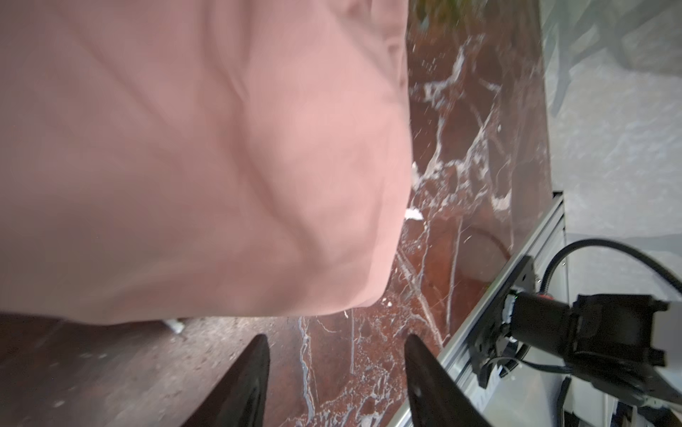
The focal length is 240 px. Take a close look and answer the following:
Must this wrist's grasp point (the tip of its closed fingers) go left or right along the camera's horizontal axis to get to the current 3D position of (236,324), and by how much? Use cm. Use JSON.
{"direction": "left", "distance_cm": 5.8}

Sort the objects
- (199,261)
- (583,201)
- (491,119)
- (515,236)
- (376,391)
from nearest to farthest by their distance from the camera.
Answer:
(199,261)
(376,391)
(491,119)
(515,236)
(583,201)

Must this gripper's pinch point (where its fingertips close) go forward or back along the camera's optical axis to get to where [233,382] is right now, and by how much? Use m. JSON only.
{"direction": "back", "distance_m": 0.025}

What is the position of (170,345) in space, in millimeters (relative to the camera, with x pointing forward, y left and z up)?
(118, 83, -61)

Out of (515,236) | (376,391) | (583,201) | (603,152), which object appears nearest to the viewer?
(376,391)

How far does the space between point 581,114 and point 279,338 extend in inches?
23.74

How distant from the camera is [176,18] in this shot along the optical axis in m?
0.112

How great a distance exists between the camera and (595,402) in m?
0.589

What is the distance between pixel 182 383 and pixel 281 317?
5.6 cm

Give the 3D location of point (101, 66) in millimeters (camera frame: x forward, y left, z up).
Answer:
(99, 99, 57)

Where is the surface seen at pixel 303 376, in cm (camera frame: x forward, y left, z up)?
(16.1, 2.5, -10.3)

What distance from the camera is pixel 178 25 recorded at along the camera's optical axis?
0.370ft

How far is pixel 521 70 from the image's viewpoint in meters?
0.351

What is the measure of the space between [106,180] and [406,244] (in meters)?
0.202

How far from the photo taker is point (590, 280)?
52.6cm

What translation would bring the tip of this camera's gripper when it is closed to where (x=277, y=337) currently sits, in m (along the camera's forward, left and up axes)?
(0.055, 0.038, -0.022)

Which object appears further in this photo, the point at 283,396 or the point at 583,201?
the point at 583,201

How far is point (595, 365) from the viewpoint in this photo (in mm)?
248

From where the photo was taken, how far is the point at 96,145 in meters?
0.100

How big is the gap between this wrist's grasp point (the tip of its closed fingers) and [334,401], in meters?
0.116

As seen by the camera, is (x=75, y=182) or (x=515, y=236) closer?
(x=75, y=182)

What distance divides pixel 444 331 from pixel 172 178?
277 millimetres

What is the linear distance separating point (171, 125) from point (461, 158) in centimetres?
26.5

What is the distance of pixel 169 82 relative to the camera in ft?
0.368

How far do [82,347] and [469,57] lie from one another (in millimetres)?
370

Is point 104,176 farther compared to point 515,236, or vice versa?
point 515,236

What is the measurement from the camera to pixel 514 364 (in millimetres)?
362
